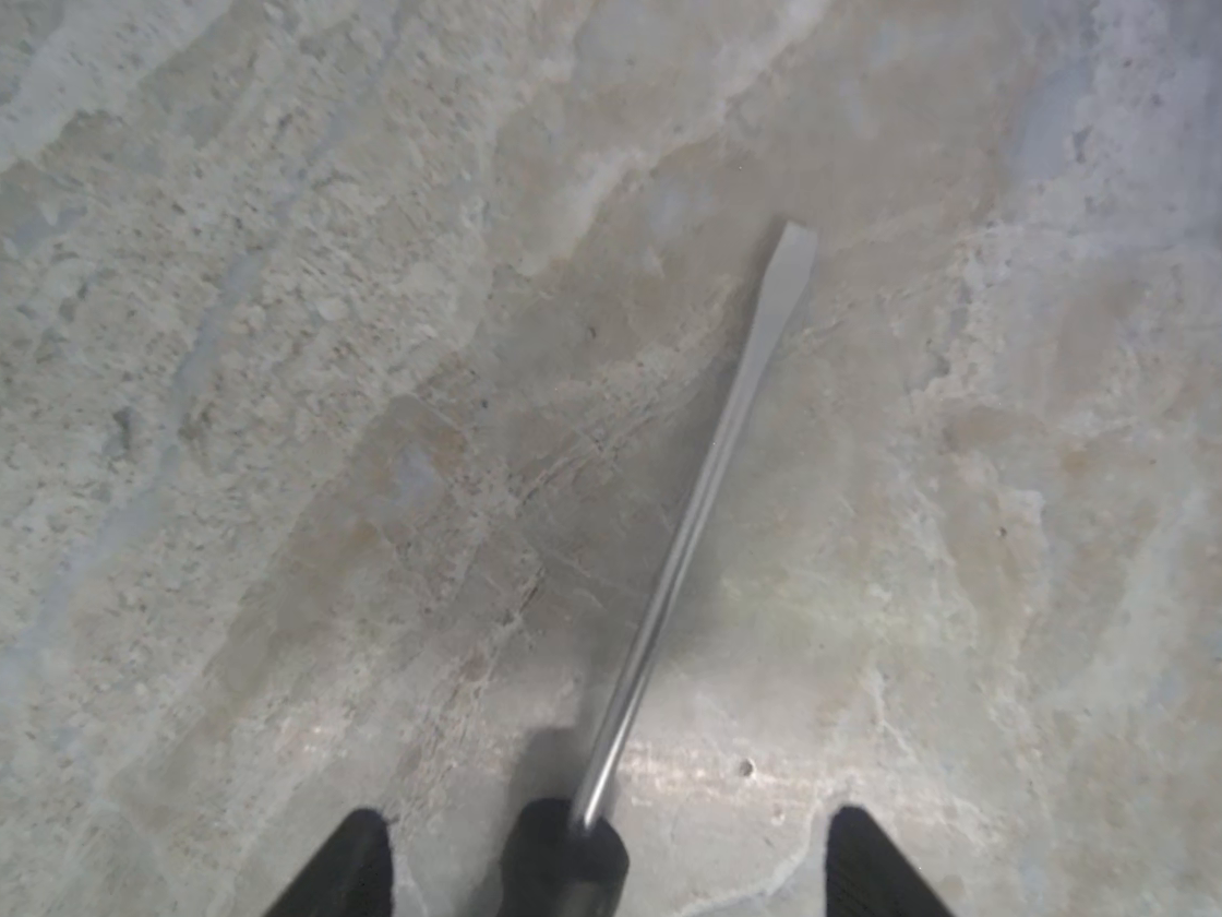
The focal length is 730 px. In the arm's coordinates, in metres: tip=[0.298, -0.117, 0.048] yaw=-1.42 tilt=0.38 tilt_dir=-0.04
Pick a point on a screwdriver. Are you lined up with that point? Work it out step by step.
Screwdriver: pixel (563, 858)
Going straight down, the gripper lands at: (598, 697)
Offset right in the picture ≈ -0.006 m
Offset up in the picture ≈ -0.022 m
Picture right, in the arm's axes = (cos(yaw), sin(yaw)) = (cos(-1.42), sin(-1.42)) = (0.150, -0.989)
Picture up, in the arm's axes = (-sin(yaw), cos(yaw)) = (0.989, 0.150)
Move = offset right × picture right + offset up × picture up = -0.006 × (0.150, -0.989) + (-0.022) × (0.989, 0.150) = (-0.023, 0.003) m
Target = tip + move = (0.298, -0.117) + (-0.023, 0.003) = (0.275, -0.114) m
Distance to move = √((-0.023)² + 0.003²) = 0.023 m
Lined up (within 0.02 m)? 0.023 ≥ 0.02, so no
